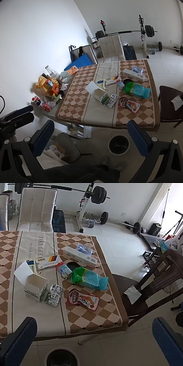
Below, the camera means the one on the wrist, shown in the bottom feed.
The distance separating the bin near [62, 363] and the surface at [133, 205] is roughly 3.14 meters.
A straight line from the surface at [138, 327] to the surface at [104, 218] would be 2.15 meters long.
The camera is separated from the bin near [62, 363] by 0.93 meters.
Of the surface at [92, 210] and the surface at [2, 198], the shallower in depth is the surface at [2, 198].
